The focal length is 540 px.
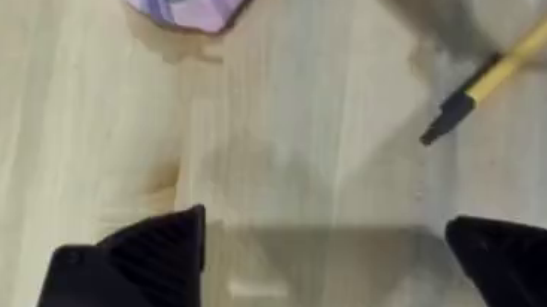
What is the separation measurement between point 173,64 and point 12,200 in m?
0.130

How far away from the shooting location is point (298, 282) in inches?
12.10

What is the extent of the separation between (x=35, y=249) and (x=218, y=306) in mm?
116

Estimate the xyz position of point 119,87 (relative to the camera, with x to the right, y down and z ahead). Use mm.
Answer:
(-96, -42, 333)

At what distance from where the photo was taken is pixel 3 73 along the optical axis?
33.5 cm

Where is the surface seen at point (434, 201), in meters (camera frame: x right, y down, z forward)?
(0.089, 0.028, 0.318)

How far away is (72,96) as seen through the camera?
33.2 centimetres

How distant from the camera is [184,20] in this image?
0.325m

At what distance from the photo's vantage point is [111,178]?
320 millimetres

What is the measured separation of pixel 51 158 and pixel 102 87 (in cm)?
5.5

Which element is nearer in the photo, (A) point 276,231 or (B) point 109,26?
(A) point 276,231

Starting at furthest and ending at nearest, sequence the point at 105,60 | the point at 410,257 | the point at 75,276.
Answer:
the point at 105,60, the point at 410,257, the point at 75,276

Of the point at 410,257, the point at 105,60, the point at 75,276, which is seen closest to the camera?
the point at 75,276

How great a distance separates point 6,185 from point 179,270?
209mm

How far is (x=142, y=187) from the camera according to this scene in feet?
1.047

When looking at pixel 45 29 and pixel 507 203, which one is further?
pixel 45 29

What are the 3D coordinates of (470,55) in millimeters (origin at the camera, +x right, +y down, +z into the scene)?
(113, -56, 337)

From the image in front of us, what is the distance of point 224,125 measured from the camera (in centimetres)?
32.8

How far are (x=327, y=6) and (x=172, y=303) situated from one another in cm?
24.4

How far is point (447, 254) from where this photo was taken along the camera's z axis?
1.021ft

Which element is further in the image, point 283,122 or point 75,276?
point 283,122

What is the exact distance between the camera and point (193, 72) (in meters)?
0.335

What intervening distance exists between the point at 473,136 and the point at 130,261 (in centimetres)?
23.1
